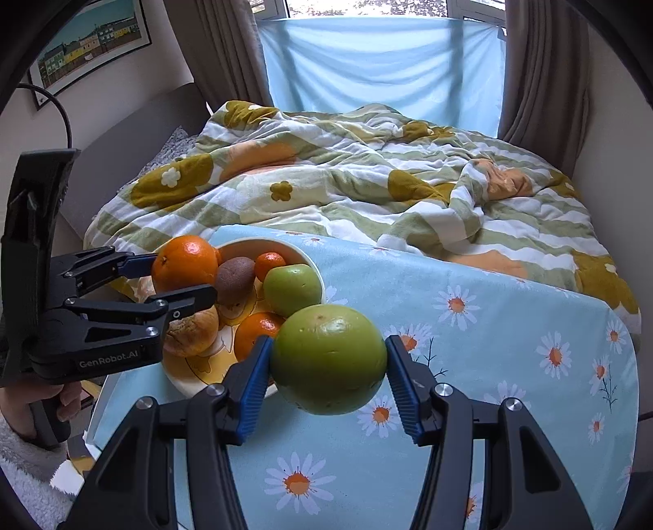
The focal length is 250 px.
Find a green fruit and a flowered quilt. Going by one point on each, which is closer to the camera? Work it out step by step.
Green fruit: at (329, 358), depth ≈ 9.2 cm
Flowered quilt: at (367, 175), depth ≈ 64.1 cm
Comparison: 9.2 < 64.1
Closer: green fruit
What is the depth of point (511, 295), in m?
0.242
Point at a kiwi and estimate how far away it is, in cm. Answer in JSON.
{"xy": [235, 279], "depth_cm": 26.2}
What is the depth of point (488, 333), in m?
0.223
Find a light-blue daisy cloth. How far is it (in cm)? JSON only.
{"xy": [489, 325], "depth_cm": 22.7}
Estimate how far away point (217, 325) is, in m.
0.239
